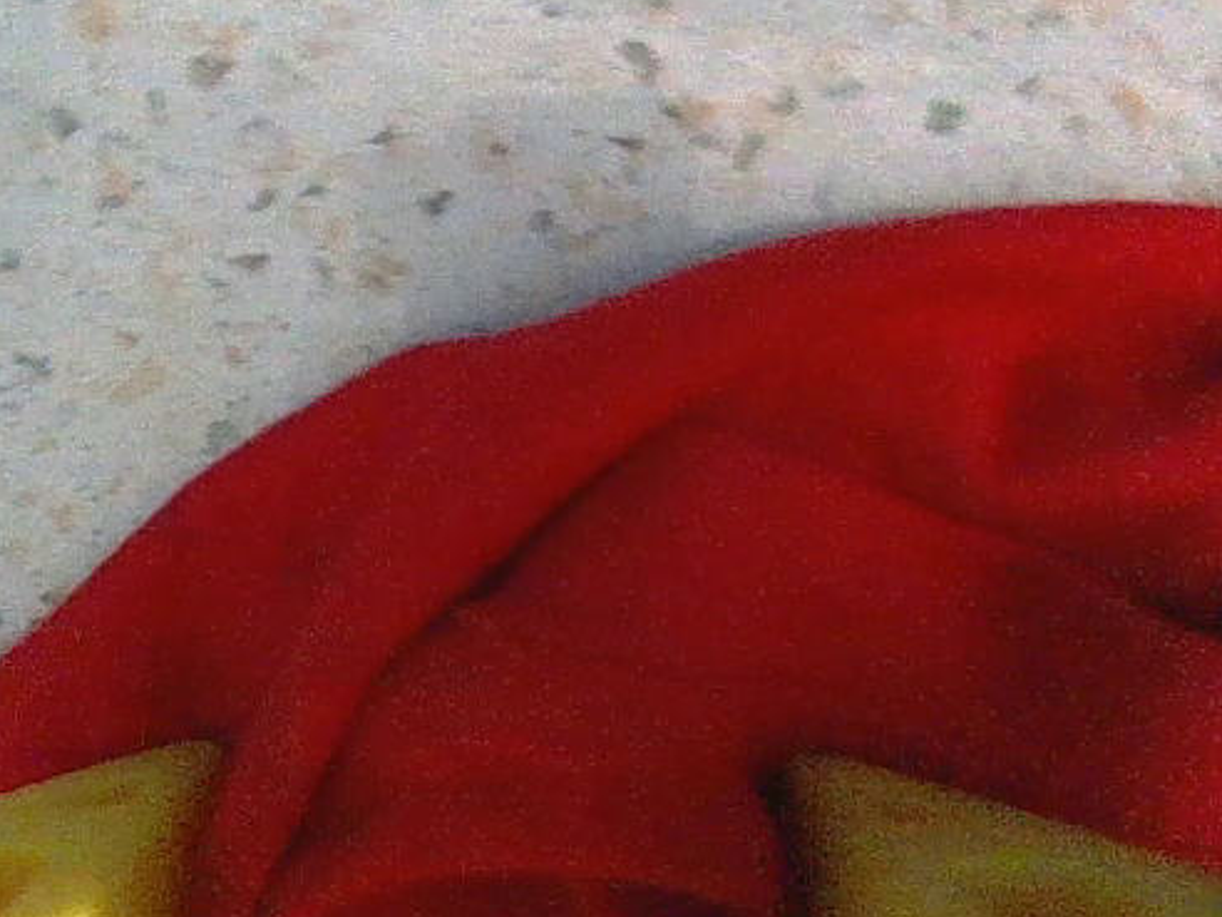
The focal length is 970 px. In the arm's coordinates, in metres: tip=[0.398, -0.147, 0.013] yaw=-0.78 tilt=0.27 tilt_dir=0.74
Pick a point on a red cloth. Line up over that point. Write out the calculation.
Red cloth: at (917, 498)
Spot straight below the gripper: (502, 801)
Error right in the picture ≈ 0.035 m
Error up in the picture ≈ 0.032 m
Picture right, in the arm's axes = (cos(yaw), sin(yaw)) = (cos(-0.78), sin(-0.78)) = (0.711, -0.703)
Picture up, in the arm's axes = (-sin(yaw), cos(yaw)) = (0.703, 0.711)
Move = error right · picture right + error up · picture up = 0.035 · (0.711, -0.703) + 0.032 · (0.703, 0.711) = (0.047, -0.002) m
Goal = tip + move = (0.398, -0.147) + (0.047, -0.002) = (0.445, -0.149) m
Distance to move = √(0.047² + (-0.002)²) = 0.047 m
Lined up before the move (within 0.02 m)? 0.047 ≥ 0.02, so no
